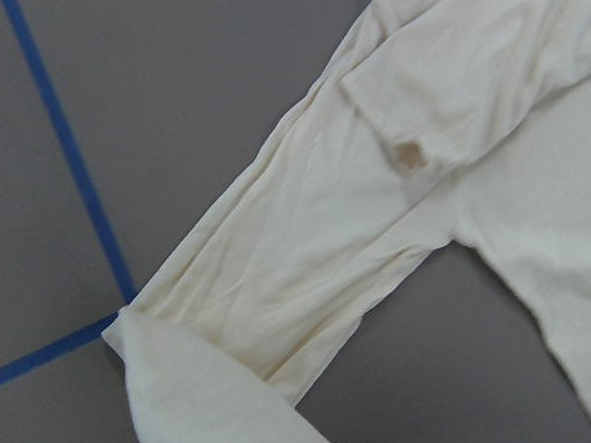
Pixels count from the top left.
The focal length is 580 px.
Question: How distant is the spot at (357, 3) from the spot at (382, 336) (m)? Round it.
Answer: 0.22 m.

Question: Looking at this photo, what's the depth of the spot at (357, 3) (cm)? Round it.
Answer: 39 cm.

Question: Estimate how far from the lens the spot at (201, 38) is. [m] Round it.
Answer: 0.39 m.

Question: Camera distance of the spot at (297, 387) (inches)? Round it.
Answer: 14 in.

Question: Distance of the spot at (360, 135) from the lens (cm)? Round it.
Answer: 37 cm.

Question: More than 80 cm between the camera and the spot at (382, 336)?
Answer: Nope.

